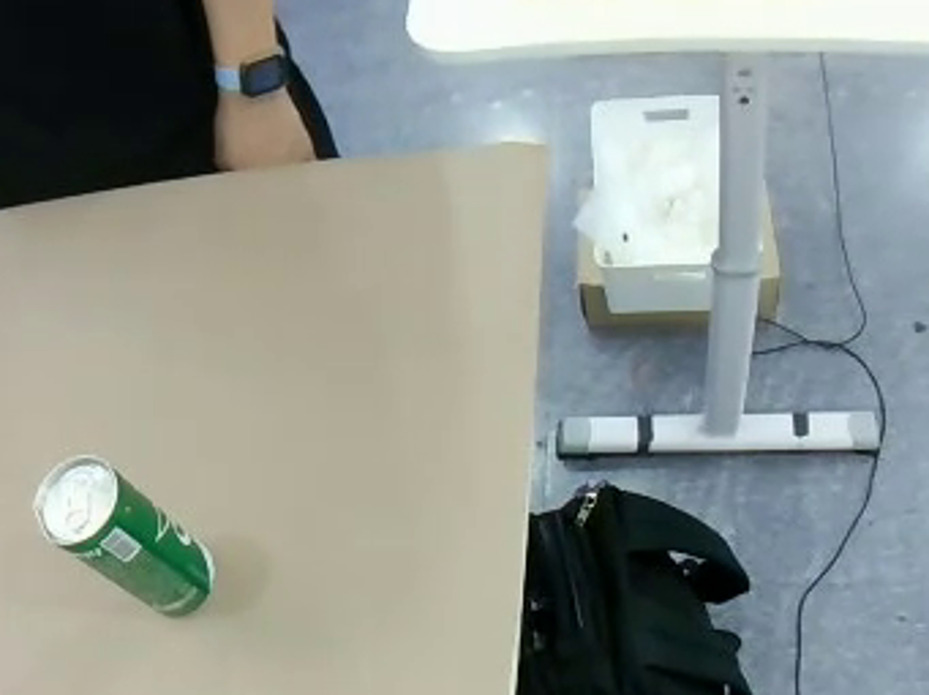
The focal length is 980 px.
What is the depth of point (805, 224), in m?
1.61
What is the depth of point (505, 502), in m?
0.60
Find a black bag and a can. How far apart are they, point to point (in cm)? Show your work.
Black bag: pixel (633, 680), depth ≈ 105.1 cm
Can: pixel (93, 511), depth ≈ 52.2 cm
Difference in the image plane ≈ 50.7 cm
Depth difference = 105.1 - 52.2 = 52.9 cm
Straight-line distance = √(difference in the image plane² + depth difference²) = √(50.7² + 52.9²) = 73.3 cm
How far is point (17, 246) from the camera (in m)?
0.83
